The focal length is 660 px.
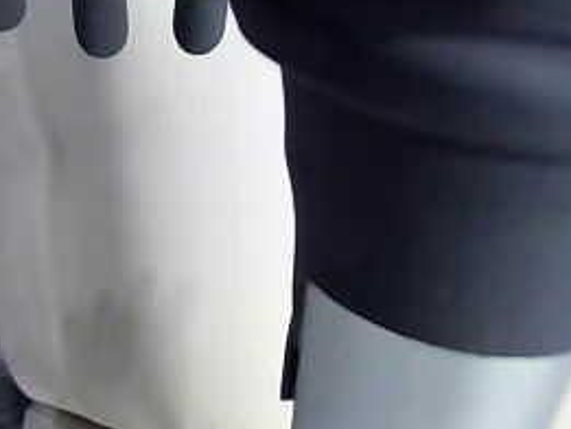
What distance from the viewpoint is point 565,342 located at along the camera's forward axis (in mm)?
70

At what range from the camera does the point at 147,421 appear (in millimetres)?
444

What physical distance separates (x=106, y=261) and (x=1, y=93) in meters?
0.173

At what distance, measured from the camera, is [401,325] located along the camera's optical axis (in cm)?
6.8

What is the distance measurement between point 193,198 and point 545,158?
1.063 ft

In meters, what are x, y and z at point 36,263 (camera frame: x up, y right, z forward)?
(-0.037, -0.191, 0.499)

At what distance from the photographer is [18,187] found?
496mm

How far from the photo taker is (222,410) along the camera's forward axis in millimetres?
401

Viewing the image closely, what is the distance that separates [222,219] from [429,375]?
0.994 ft

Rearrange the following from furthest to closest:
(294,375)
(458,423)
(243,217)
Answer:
1. (243,217)
2. (294,375)
3. (458,423)

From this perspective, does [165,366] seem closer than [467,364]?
No

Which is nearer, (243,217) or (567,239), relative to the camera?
(567,239)

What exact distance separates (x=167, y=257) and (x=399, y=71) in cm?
34.4

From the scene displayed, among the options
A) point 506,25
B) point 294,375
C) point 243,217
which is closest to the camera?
point 506,25

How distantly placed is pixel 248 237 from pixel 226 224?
0.046 ft

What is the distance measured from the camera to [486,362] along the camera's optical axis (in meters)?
0.069

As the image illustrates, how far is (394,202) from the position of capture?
6.2cm

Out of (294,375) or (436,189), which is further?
(294,375)

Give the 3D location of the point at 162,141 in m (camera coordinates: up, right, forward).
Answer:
(0.042, -0.071, 0.374)

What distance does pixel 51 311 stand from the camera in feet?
1.634

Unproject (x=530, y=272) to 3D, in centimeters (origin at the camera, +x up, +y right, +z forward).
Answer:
(-0.5, 2.2, 6.4)

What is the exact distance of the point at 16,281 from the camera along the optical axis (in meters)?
0.531
